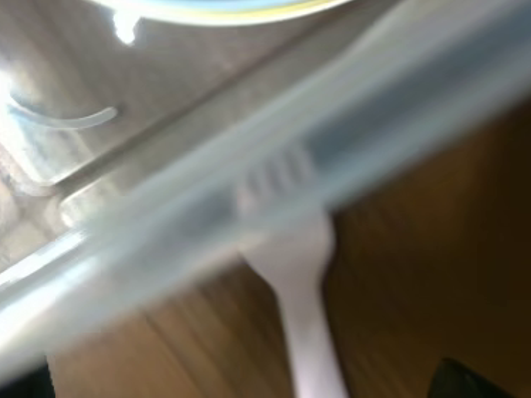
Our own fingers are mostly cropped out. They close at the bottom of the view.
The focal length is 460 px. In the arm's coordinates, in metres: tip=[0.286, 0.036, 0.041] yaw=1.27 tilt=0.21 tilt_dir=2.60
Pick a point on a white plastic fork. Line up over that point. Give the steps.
White plastic fork: at (288, 250)
Where the gripper would land: (225, 294)
Gap right in the picture ≈ 0.020 m
Gap up in the picture ≈ 0.016 m
Picture right, in the arm's axes = (cos(yaw), sin(yaw)) = (cos(1.27), sin(1.27)) = (0.296, 0.955)
Picture up, in the arm's axes = (-sin(yaw), cos(yaw)) = (-0.955, 0.296)
Move = gap right * picture right + gap up * picture up = 0.020 * (0.296, 0.955) + 0.016 * (-0.955, 0.296) = (-0.009, 0.024) m
Target = tip + move = (0.286, 0.036) + (-0.009, 0.024) = (0.277, 0.060) m
Distance to move = sqrt((-0.009)^2 + 0.024^2) = 0.026 m
Lined up before the move (within 0.02 m)? 0.026 >= 0.02, so no
